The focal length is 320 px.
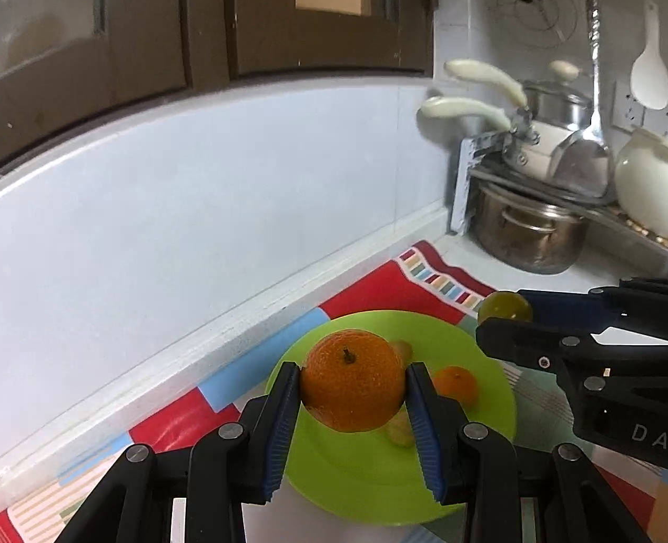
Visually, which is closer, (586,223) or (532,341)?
(532,341)

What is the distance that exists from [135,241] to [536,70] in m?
0.59

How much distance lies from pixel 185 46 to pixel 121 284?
213 mm

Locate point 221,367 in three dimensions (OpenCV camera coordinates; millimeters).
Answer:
(-109, 91, 288)

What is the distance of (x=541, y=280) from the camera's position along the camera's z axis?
1.328ft

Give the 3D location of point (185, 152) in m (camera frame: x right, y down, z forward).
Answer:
(-0.109, -0.088, 0.208)

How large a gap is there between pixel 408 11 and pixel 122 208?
1.507 ft

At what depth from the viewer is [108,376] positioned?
0.22 metres

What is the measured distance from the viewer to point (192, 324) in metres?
0.27

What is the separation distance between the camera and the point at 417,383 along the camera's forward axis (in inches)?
3.87

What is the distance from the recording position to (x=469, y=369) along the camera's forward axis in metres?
0.28

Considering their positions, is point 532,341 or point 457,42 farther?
point 457,42

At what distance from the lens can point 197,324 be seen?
0.28 metres

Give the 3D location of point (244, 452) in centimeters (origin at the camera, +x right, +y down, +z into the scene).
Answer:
(-2.3, 4.5, 6.9)

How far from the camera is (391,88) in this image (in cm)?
32.0

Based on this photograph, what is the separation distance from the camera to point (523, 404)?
24.8 cm

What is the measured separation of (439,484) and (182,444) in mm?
255

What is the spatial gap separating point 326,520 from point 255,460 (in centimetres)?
18.0

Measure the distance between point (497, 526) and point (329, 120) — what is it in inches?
12.33

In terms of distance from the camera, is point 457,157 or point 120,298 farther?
point 457,157

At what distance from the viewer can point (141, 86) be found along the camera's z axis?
20.8cm

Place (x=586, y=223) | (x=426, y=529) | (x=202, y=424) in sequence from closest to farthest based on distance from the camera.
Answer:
(x=426, y=529) < (x=202, y=424) < (x=586, y=223)

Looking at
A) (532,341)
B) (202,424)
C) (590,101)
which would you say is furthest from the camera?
(590,101)
